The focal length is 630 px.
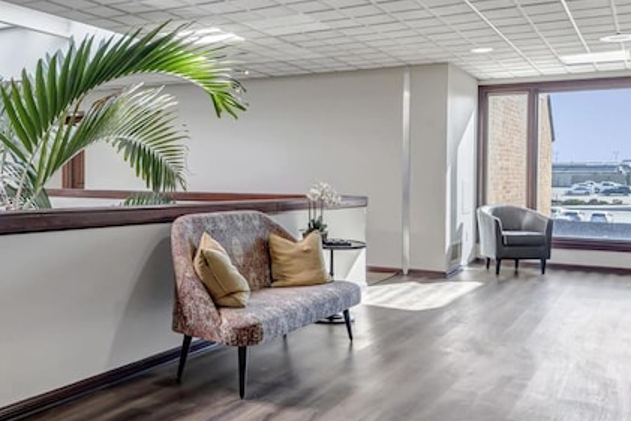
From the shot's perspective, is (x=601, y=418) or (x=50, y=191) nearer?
(x=601, y=418)

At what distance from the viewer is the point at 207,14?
497cm

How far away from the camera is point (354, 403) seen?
3072 millimetres

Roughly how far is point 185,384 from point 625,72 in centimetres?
662

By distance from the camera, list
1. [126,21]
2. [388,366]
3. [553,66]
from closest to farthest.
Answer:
1. [388,366]
2. [126,21]
3. [553,66]

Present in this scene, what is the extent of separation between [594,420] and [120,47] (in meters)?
2.64

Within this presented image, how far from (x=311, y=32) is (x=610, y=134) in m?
4.44

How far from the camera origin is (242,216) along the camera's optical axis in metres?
3.90

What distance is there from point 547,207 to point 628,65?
1970mm

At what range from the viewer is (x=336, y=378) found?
3.45 metres

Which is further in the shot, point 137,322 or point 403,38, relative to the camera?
point 403,38

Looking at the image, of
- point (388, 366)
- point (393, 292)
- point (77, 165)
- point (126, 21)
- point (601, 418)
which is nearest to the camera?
point (601, 418)

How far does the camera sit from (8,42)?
24.5 ft

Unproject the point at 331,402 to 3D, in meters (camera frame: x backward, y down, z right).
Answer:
(-3.08, 0.92, 0.08)

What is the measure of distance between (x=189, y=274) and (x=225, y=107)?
893 millimetres

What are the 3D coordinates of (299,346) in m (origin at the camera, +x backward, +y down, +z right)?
(-4.05, 0.86, -0.11)

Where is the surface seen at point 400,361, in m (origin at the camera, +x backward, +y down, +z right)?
(-3.80, 0.89, 0.50)

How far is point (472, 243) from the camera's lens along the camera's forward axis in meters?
8.33

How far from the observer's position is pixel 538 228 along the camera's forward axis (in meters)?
7.76

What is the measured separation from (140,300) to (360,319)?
6.71 ft

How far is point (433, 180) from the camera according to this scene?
728 cm

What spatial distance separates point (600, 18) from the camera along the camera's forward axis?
511cm

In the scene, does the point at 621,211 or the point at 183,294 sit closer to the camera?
the point at 183,294
